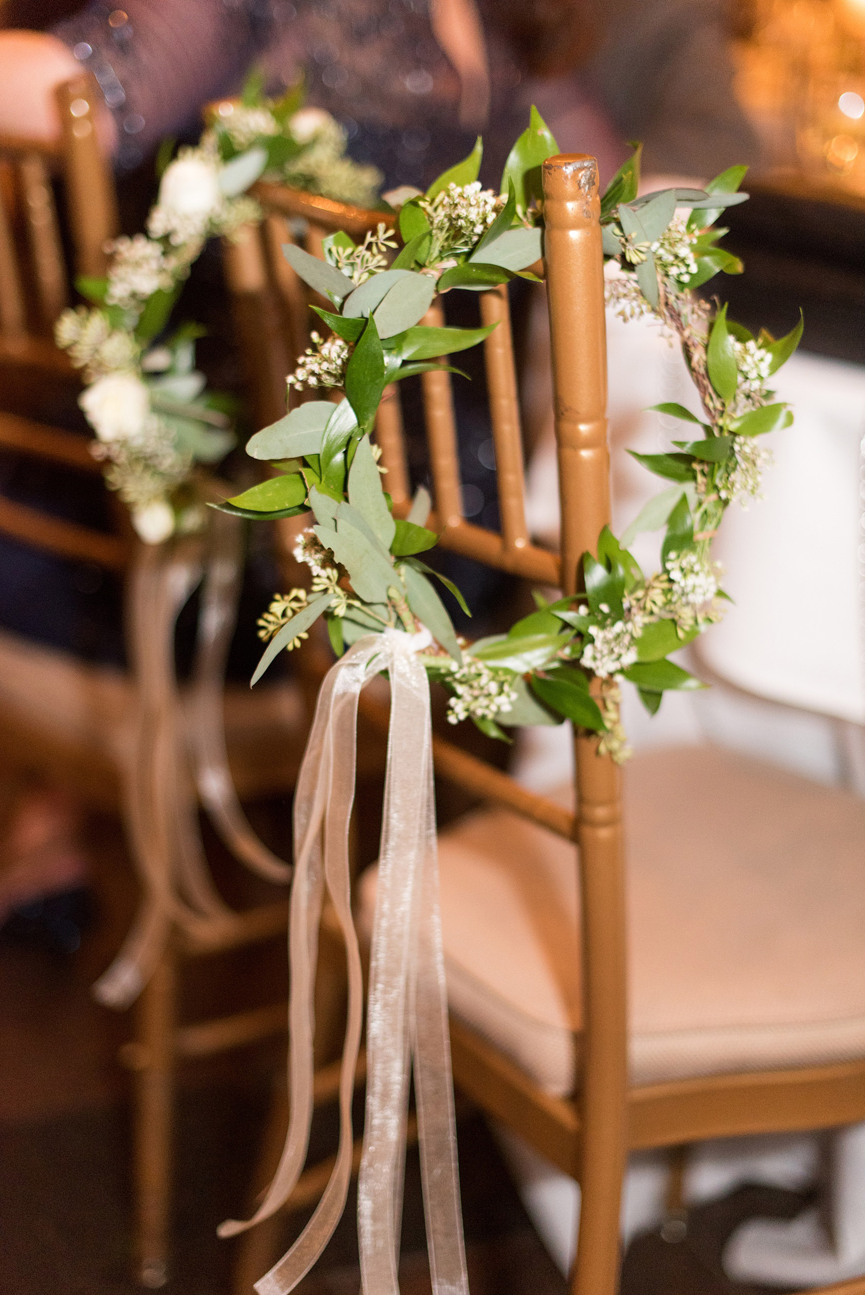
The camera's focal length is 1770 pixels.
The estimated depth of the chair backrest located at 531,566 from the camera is 3 ft.
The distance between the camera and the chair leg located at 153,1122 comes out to 4 ft.
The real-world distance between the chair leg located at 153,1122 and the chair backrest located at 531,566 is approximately 2 ft.
